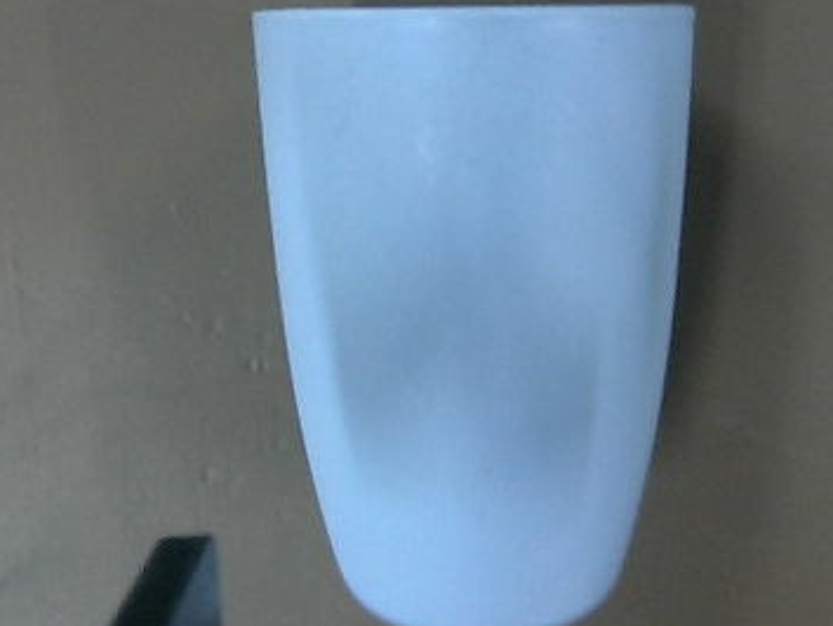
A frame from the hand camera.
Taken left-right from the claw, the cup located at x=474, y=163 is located 10 millimeters left.
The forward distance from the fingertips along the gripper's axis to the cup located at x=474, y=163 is 28 millimeters.
